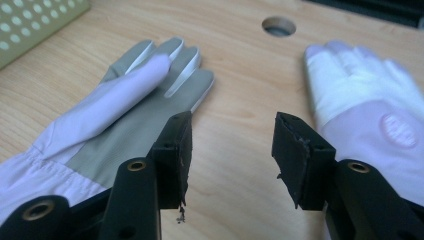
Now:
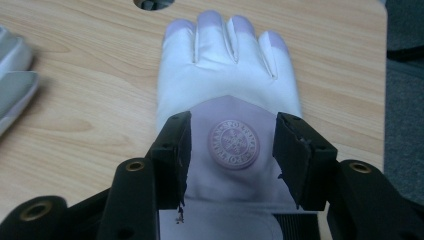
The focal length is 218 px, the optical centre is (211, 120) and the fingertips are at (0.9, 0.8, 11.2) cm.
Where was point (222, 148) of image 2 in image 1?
[394, 132]
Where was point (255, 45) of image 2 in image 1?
[384, 68]
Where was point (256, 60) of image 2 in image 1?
[391, 78]
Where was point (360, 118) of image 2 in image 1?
out of view
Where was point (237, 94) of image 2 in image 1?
[390, 99]
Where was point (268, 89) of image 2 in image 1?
[407, 99]
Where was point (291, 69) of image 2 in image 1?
[416, 88]
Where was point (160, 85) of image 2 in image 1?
[317, 90]
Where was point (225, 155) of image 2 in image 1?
[397, 137]
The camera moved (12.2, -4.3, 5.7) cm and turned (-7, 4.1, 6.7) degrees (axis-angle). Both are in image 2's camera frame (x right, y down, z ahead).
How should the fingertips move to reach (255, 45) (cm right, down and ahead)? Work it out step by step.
Match in image 1: (384, 68)
Lens distortion: small
Corrected for the turn = (384, 68) rotated by (7, -4.1, -6.7) degrees = (358, 23)
Parallax in x = 358 − 255 = 103 px
Pixels from centre = 358 − 211 = 147 px
Depth = (focal length × move right − pixels from centre × move ahead) / parallax = (218 × 12.2 − 147 × 5.7) / 103 = (2659.6 − 837.9) / 103 = 1821.7 / 103 = 17.7 cm
Right of the camera = (x − centre x) × depth / focal length = (255 − 211) × 17.7 / 218 = 3.6 cm
Down from the camera = (y − centre y) × depth / focal length = (45 − 120) × 17.7 / 218 = -6.1 cm
From the fingertips = (right, down, depth) − fingertips = (3.6, -6.1, 17.7) − (0.9, 0.8, 11.2) = (2.7, -6.9, 6.5) cm
If I closed now, would that point be between the fingertips? no
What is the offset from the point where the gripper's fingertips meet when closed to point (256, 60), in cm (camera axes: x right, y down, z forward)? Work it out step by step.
Match in image 1: (391, 78)
Lens distortion: small
Corrected for the turn = (391, 78) rotated by (7, -4.1, -6.7) degrees = (365, 33)
Parallax in x = 365 − 256 = 109 px
Pixels from centre = 365 − 211 = 154 px
Depth = (focal length × move right − pixels from centre × move ahead) / parallax = (218 × 12.2 − 154 × 5.7) / 109 = (2659.6 − 877.8) / 109 = 1781.8 / 109 = 16.3 cm
Right of the camera = (x − centre x) × depth / focal length = (256 − 211) × 16.3 / 218 = 3.4 cm
Down from the camera = (y − centre y) × depth / focal length = (60 − 120) × 16.3 / 218 = -4.5 cm
From the fingertips = (right, down, depth) − fingertips = (3.4, -4.5, 16.3) − (0.9, 0.8, 11.2) = (2.5, -5.3, 5.1) cm
If I closed now, would that point be between the fingertips? no
